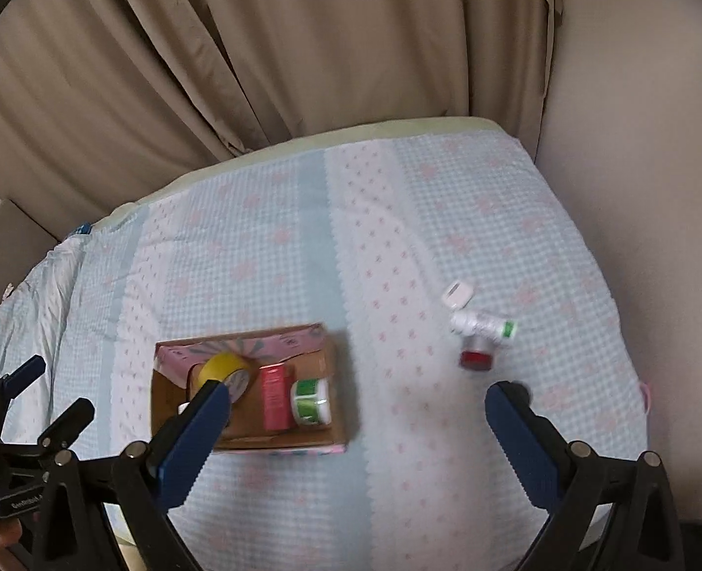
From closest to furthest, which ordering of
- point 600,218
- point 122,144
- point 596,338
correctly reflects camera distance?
point 596,338 < point 600,218 < point 122,144

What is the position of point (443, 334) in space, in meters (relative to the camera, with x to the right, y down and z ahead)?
(0.147, 0.078, 0.462)

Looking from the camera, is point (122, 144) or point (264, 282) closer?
point (264, 282)

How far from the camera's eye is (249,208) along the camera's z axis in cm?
67.1

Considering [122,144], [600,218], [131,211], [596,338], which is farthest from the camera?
[131,211]

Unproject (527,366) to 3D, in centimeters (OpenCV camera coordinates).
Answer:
(27.5, 12.6, 40.5)

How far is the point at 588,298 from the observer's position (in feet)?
1.398

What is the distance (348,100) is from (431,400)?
2.494 ft

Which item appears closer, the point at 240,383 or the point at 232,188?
the point at 240,383

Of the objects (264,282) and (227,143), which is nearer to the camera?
(264,282)

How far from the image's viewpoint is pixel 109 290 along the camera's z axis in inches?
25.73

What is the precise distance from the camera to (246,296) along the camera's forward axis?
1.836 feet

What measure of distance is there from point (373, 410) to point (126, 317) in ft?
2.035

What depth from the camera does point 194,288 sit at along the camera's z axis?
59.3 centimetres

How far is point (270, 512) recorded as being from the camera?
36.5 centimetres

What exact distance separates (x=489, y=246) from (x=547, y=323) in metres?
0.176

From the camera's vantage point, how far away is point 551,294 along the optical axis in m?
0.449

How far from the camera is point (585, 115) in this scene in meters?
0.496

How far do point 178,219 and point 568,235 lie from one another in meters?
0.934

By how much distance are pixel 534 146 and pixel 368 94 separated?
21.37 inches

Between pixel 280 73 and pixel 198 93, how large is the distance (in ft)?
0.757

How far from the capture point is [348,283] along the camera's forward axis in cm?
53.6

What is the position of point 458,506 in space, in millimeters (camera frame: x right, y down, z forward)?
(154, 315, 329)
